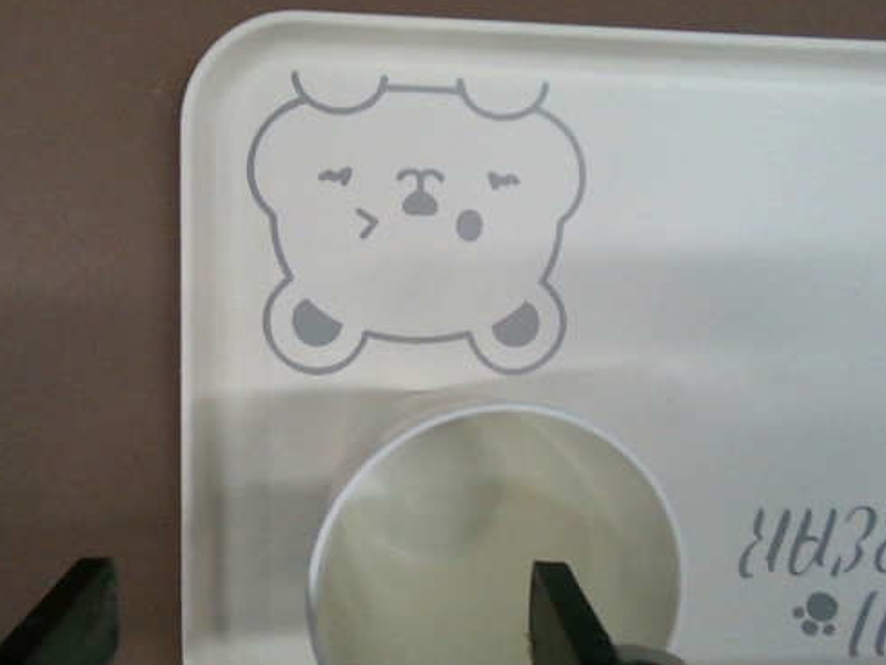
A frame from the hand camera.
What up/down adjustment of the end effector, in its own frame, centers it on the cream bear tray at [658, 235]? Use a full sentence.
Measured in the wrist cam image, the cream bear tray's vertical distance from the end effector's aim line is 88 millimetres up.
What's the left/right, up/down, in/out move that gets the jaws onto the white cup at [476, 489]? Use a full sentence.
For the tool tip to get to the white cup, move it 44 millimetres right, 8 millimetres up and 57 millimetres forward.
Operator check: the cream bear tray left or right of TCP? Use a full sentence.
Compared with the jaws, the cream bear tray is off to the right.
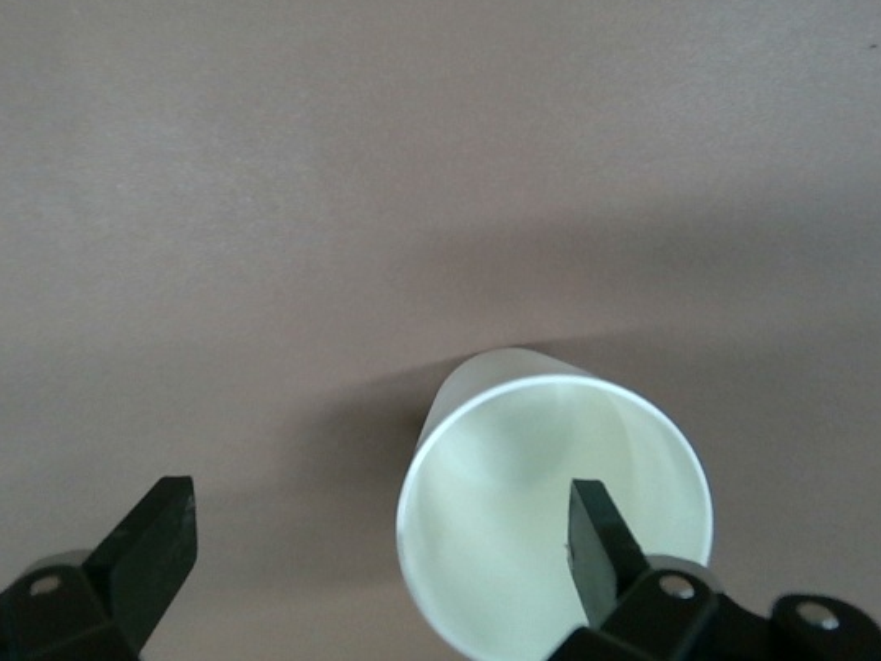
What's the left/right, up/down, in/out move that gets the jaws onto the white cup? Use a full sentence.
For the tool tip to get to the white cup, move it 47 millimetres right, 1 millimetre up and 71 millimetres forward.
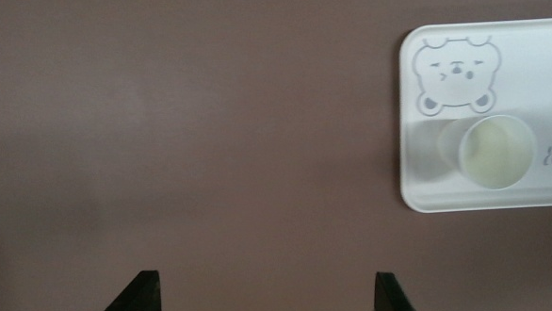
What's the left/right, up/down, in/out move that gets the jaws onto the cream bear tray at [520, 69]? Use a full sentence.
For the tool tip to get to the cream bear tray, move it 281 millimetres right, 138 millimetres up and 276 millimetres forward.
